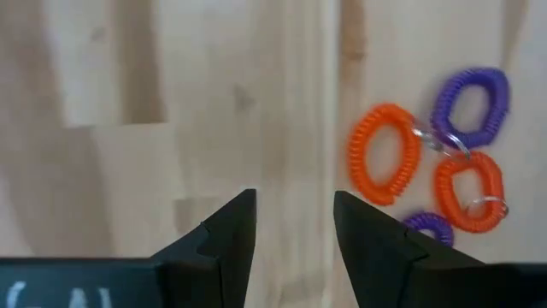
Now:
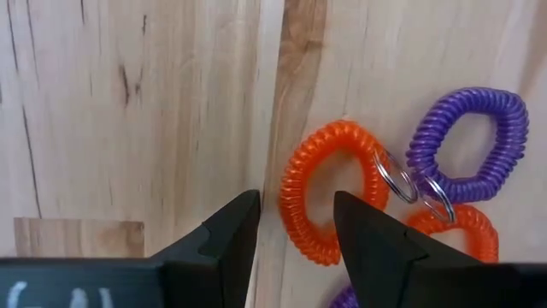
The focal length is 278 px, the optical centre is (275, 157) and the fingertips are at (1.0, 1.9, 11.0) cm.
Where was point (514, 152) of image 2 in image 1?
[503, 108]
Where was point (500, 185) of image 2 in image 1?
[496, 133]
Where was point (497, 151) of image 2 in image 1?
[491, 111]
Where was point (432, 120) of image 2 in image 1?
[445, 94]
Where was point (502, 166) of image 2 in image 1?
[496, 120]
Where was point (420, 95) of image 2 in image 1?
[434, 76]
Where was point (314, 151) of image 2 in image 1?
[368, 126]
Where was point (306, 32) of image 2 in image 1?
[352, 46]
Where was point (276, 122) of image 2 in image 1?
[339, 110]
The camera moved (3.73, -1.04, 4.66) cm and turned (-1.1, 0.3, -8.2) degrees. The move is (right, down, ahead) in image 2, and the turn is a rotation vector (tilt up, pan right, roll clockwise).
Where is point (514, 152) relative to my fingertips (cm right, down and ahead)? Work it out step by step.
Match in image 1: (503, 108)
Lens distortion: small
With the camera's turn undone = (503, 108) rotated by (1.1, -0.3, 8.2) degrees = (506, 136)
Parallax in y = 136 - 152 = -16 px
Pixels from centre = 136 - 157 = -21 px
Depth = (focal length * move down - pixels from centre * move ahead) / parallax = (278 * (-1.04) - (-21) * 4.66) / (-16) = (-289.12 - (-97.86)) / (-16) = -191.26 / (-16) = 12.0 cm
Right of the camera ~ 10.5 cm
Down from the camera ~ -0.2 cm
Offset = (right, down, depth) - fingertips = (10.5, -0.2, 12.0) - (1.0, 1.9, 11.0) = (9.5, -2.1, 1.0) cm
Between the fingers? no
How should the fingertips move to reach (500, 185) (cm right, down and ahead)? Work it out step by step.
Match in image 1: (496, 133)
Lens distortion: small
With the camera's turn undone = (496, 133) rotated by (1.1, -0.3, 8.2) degrees = (495, 159)
Parallax in y = 159 - 185 = -26 px
Pixels from centre = 159 - 157 = 2 px
Depth = (focal length * move down - pixels from centre * move ahead) / parallax = (278 * (-1.04) - 2 * 4.66) / (-26) = (-289.12 - 9.32) / (-26) = -298.44 / (-26) = 11.5 cm
Right of the camera = (x - centre x) * depth / focal length = (500 - 275) * 11.5 / 278 = 9.3 cm
Down from the camera = (y - centre y) * depth / focal length = (185 - 157) * 11.5 / 278 = 1.2 cm
Offset = (right, down, depth) - fingertips = (9.3, 1.2, 11.5) - (1.0, 1.9, 11.0) = (8.3, -0.7, 0.5) cm
Between the fingers? no
